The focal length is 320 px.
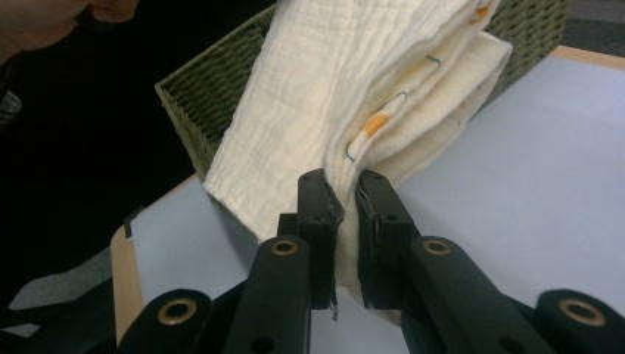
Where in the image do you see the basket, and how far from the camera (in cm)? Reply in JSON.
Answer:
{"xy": [214, 95], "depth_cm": 42.2}

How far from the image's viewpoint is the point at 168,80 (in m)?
0.382

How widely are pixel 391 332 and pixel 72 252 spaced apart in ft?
4.527

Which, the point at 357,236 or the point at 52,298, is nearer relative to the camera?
the point at 357,236

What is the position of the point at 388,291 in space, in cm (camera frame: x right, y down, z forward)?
(1.9, 2.8, 8.0)

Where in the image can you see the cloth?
[353,95]

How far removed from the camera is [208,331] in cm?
5.5

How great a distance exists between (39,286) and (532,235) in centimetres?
172.3

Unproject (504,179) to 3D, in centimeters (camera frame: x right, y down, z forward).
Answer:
(16.5, 0.1, 27.1)

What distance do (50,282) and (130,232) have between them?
124.9cm

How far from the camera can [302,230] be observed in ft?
0.260

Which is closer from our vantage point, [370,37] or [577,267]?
[370,37]

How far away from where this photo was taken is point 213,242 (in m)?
0.347

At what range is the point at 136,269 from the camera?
0.378 m

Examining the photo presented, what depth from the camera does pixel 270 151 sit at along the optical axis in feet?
0.496

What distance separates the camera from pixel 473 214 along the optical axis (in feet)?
0.859

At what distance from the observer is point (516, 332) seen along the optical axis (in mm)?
48

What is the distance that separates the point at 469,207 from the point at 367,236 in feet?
0.713
